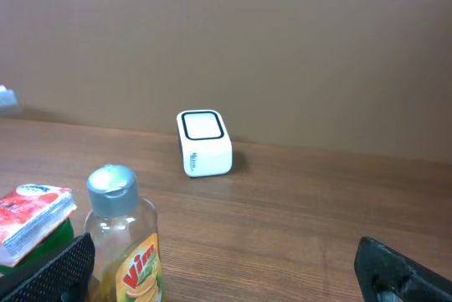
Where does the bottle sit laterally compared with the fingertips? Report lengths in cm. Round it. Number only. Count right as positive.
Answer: -7
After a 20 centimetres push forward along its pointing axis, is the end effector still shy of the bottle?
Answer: no
